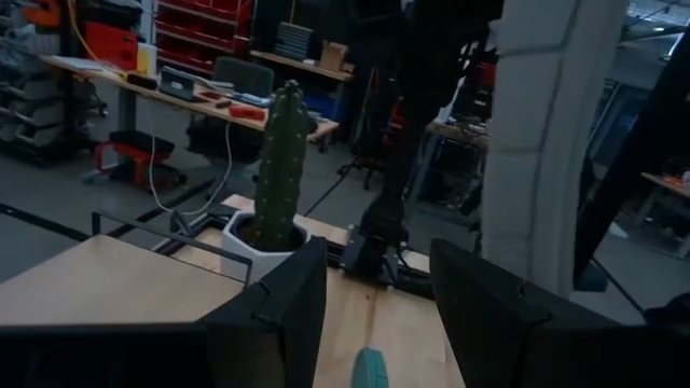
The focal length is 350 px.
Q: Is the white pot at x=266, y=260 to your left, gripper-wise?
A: yes
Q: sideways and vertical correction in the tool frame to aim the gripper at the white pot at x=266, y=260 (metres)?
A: Left by 0.128 metres, down by 0.202 metres.
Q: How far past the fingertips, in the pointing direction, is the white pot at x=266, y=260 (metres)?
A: 0.347 metres.
